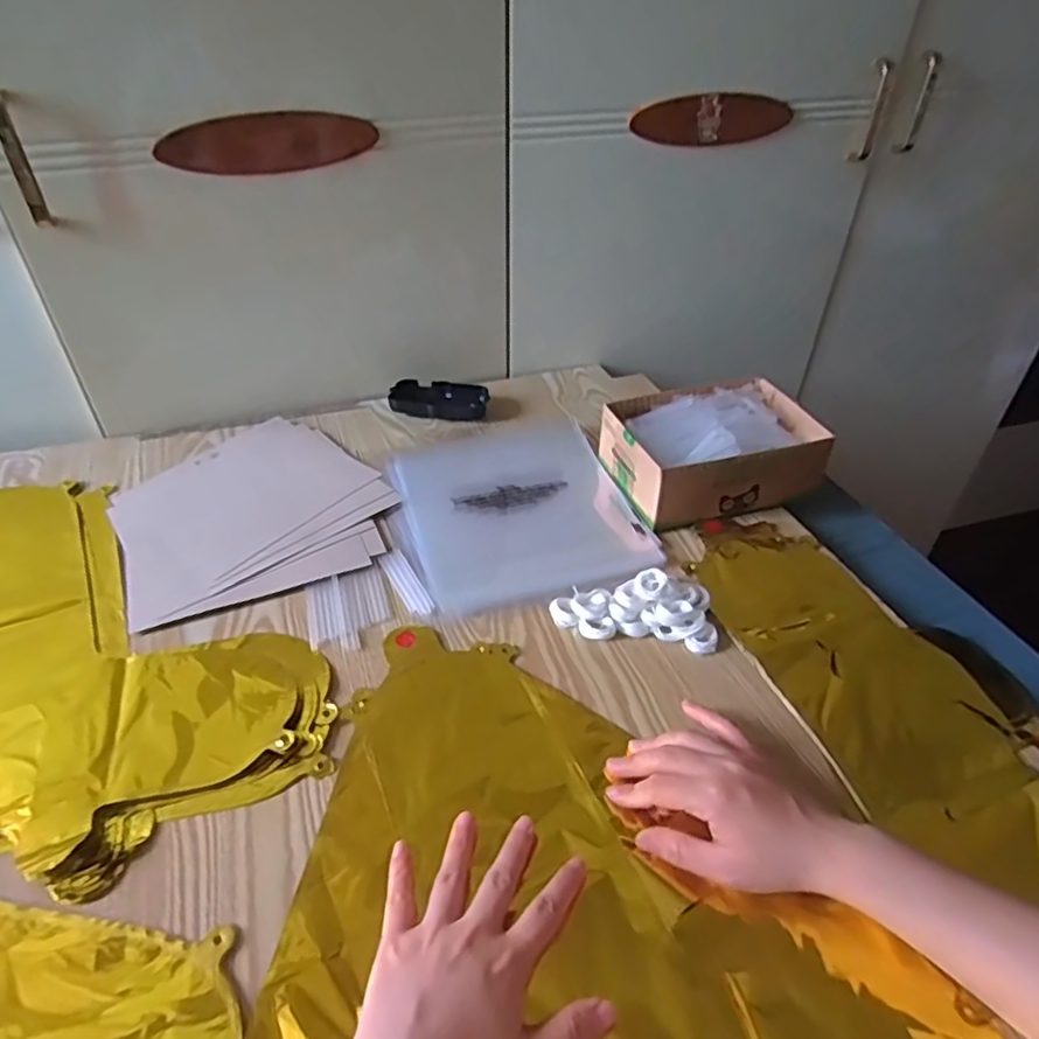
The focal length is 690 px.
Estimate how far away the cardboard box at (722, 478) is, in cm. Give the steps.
Edge pixels: (608, 474), (827, 429)
Physical size ≈ 21.6 cm
Size in the image = √((827 − 608)² + (474 − 429)²) = 224 px
Distance = focal length × physical size ÷ size in the image = 690 × 21.6 ÷ 224 = 66.5 cm
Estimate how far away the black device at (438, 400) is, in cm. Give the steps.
Edge pixels: (387, 395), (487, 406)
Physical size ≈ 11.4 cm
Size in the image = √((487 − 387)² + (406 − 395)²) = 101 px
Distance = focal length × physical size ÷ size in the image = 690 × 11.4 ÷ 101 = 77.9 cm
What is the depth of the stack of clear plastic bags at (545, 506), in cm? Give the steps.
Edge pixels: (411, 548), (624, 494)
Physical size ≈ 21.0 cm
Size in the image = √((624 − 411)² + (548 − 494)²) = 220 px
Distance = focal length × physical size ÷ size in the image = 690 × 21.0 ÷ 220 = 65.9 cm
